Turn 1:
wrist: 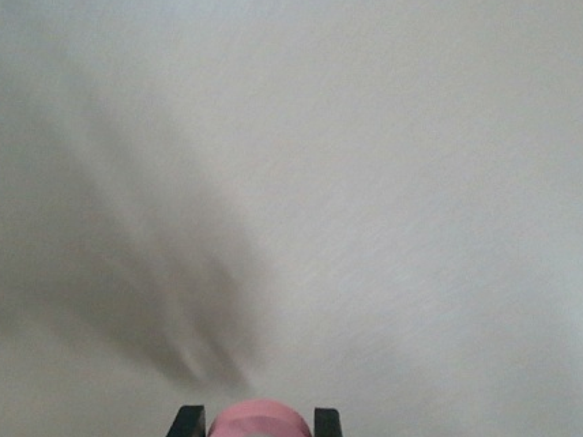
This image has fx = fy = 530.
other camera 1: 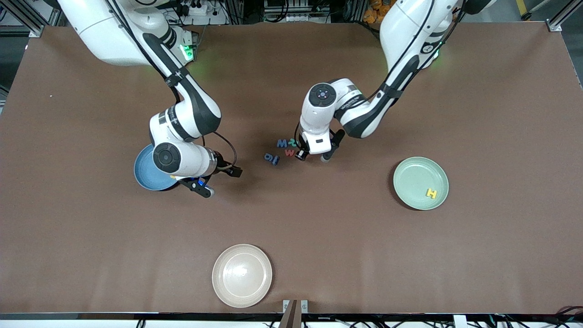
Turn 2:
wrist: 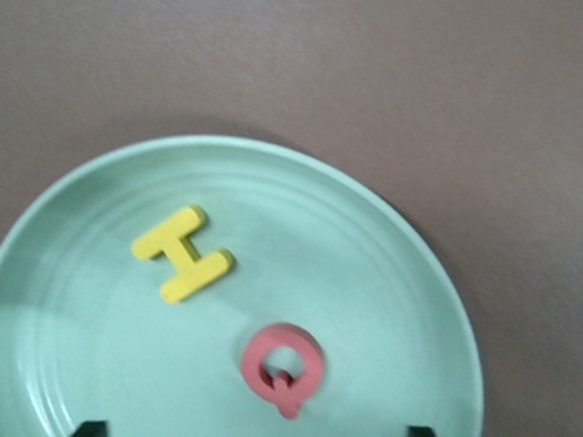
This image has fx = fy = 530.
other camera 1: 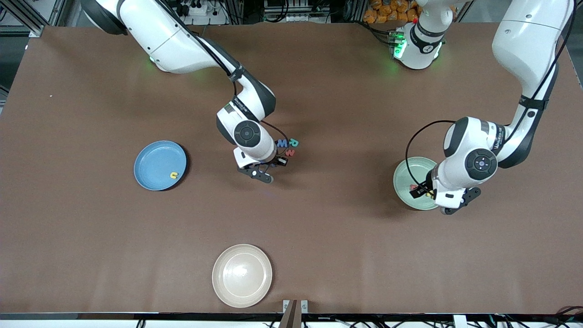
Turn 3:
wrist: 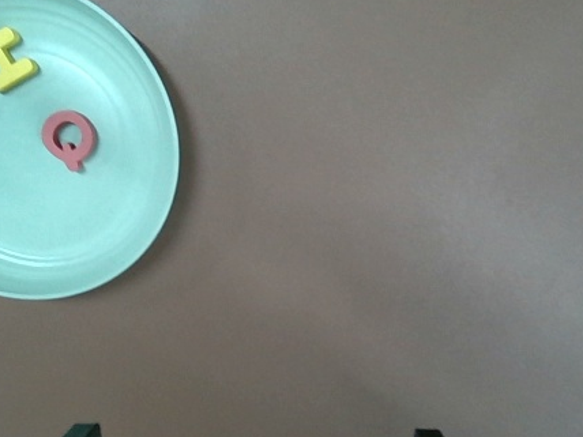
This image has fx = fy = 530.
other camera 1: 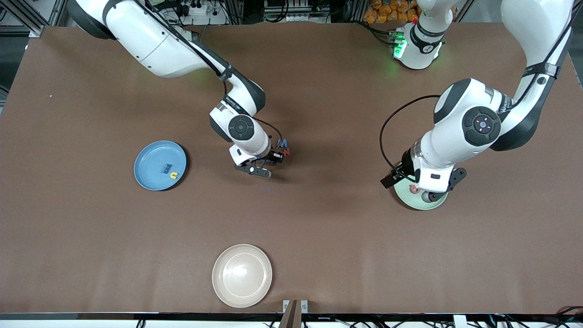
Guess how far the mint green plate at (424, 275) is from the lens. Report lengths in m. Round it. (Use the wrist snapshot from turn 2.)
0.19 metres
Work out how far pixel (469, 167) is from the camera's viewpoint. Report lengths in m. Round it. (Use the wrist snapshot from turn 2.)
0.20 metres
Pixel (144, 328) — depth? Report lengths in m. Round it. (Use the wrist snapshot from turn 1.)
0.20 metres
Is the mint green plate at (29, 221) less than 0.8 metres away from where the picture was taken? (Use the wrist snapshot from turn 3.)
Yes
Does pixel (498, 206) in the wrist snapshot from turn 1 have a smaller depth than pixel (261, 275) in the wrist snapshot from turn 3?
Yes
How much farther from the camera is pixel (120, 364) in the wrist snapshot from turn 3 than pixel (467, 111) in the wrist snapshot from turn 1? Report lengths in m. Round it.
0.19 metres
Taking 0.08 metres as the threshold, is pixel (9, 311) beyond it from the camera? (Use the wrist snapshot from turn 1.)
Yes
